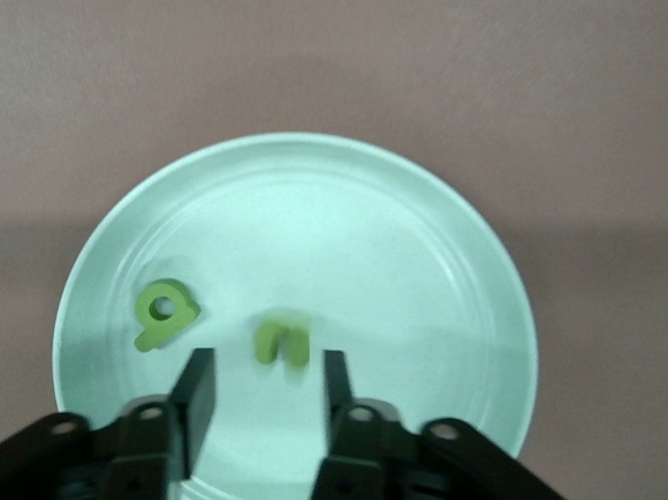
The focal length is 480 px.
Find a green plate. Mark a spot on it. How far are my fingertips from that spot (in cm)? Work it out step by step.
Where the fingertips would meet: pixel (268, 390), depth ≈ 16.4 cm
Green plate: pixel (331, 229), depth ≈ 20.5 cm
Ahead = object depth - fingertip depth = 20.5 - 16.4 = 4.1 cm
Right of the fingertips ≈ 2.5 cm
Down from the fingertips ≈ -5.4 cm
Total distance = sqrt(ahead^2 + right^2 + down^2) = sqrt(4.1^2 + 2.5^2 + (-5.4)^2) = 7.2 cm
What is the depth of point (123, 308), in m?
0.210
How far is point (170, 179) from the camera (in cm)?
18.6
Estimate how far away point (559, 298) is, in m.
0.213
